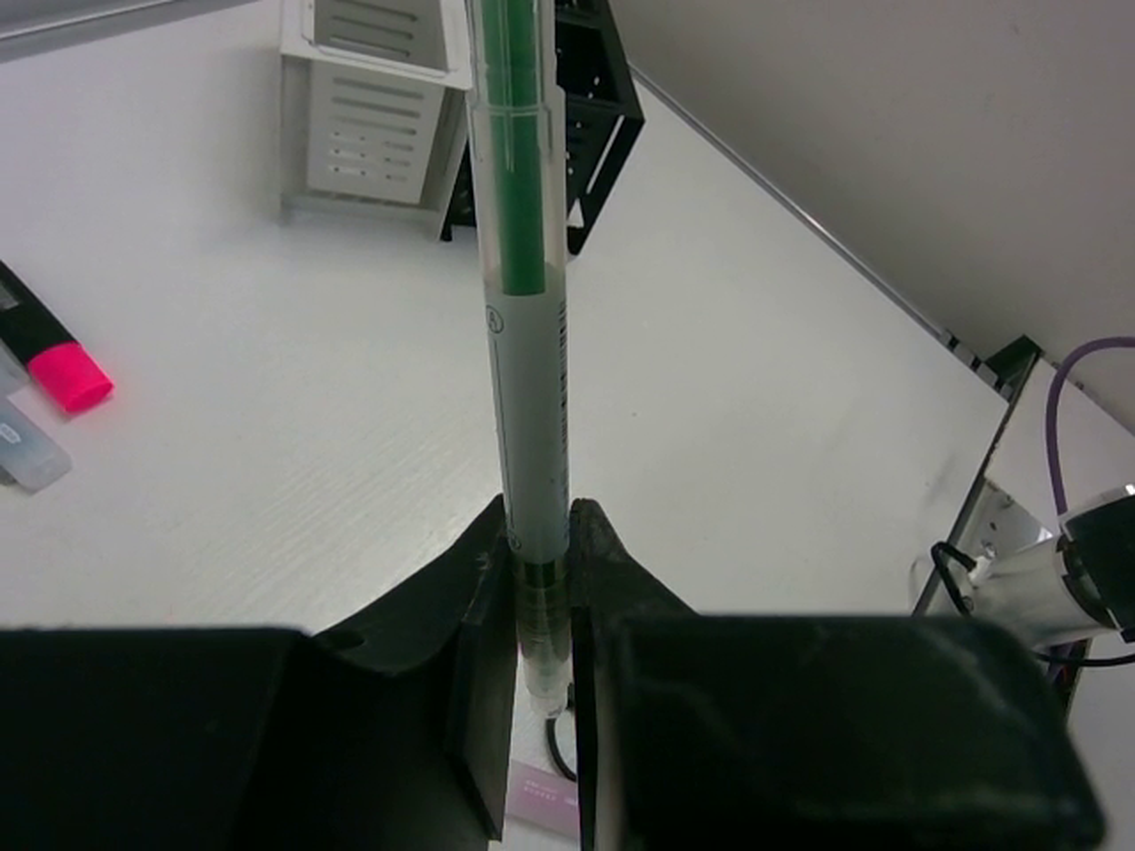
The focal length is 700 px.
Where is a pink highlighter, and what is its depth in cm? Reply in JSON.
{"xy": [32, 335], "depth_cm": 35.9}
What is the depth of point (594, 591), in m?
0.092
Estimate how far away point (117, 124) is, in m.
0.455
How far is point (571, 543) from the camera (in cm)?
11.5
